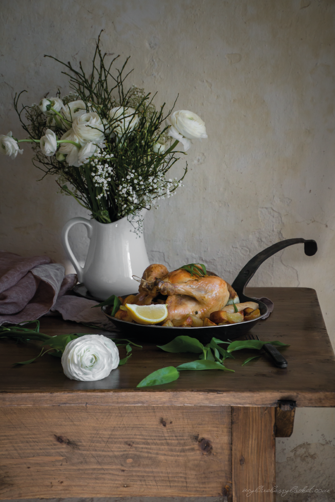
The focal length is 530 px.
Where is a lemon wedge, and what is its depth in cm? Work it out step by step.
Pixel: (147, 313)
Edge pixels: (127, 312), (167, 314)
Apparent span = sqrt((167 - 127)^2 + (314 - 312)^2) = 40 px
Real span ≈ 6.2 cm
Depth = focal length * real span / apparent span = 530 * 6.2 / 40 = 82.2 cm
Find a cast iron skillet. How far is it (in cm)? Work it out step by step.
Pixel: (213, 330)
Edge pixels: (129, 338), (317, 249)
Apparent span = sqrt((317 - 129)^2 + (338 - 249)^2) = 208 px
Real span ≈ 32.9 cm
Depth = focal length * real span / apparent span = 530 * 32.9 / 208 = 83.8 cm
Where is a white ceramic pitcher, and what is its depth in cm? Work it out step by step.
Pixel: (109, 257)
Edge pixels: (81, 217), (132, 291)
Apparent span = sqrt((132 - 81)^2 + (291 - 217)^2) = 90 px
Real span ≈ 18.6 cm
Depth = focal length * real span / apparent span = 530 * 18.6 / 90 = 109.5 cm
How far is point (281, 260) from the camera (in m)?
1.314
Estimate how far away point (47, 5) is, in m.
1.281
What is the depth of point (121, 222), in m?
1.077
